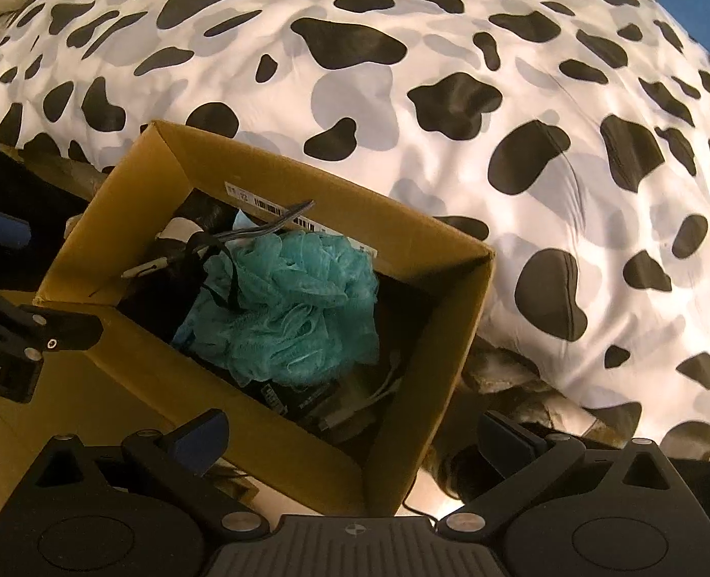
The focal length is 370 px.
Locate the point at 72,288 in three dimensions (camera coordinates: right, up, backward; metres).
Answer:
(-0.204, 0.005, -0.221)

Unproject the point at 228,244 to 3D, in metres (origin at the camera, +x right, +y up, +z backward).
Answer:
(-0.089, 0.032, -0.259)

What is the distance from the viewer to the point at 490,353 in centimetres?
31.6

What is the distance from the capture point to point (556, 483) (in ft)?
0.21

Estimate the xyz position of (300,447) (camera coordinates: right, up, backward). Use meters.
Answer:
(-0.034, -0.096, -0.218)

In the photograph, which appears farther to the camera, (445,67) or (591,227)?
(445,67)

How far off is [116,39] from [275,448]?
433 millimetres

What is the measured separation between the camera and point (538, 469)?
2.76 inches

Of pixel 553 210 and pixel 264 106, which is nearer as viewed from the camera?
pixel 553 210

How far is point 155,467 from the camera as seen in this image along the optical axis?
68mm

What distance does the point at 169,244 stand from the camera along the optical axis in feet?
0.88

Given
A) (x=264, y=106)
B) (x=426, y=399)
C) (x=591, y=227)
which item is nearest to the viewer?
(x=426, y=399)

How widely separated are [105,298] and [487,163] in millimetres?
308

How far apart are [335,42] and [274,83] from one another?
0.222 feet

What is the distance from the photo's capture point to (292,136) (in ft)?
0.88

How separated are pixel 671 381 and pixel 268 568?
1.117 ft

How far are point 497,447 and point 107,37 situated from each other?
500 millimetres

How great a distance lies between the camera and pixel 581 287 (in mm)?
243

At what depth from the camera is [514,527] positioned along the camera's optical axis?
0.05 meters

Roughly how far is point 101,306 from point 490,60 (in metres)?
0.39

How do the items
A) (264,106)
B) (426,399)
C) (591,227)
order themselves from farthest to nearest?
(264,106), (591,227), (426,399)

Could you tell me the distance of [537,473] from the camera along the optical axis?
2.68 inches

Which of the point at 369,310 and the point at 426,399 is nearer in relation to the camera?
the point at 426,399
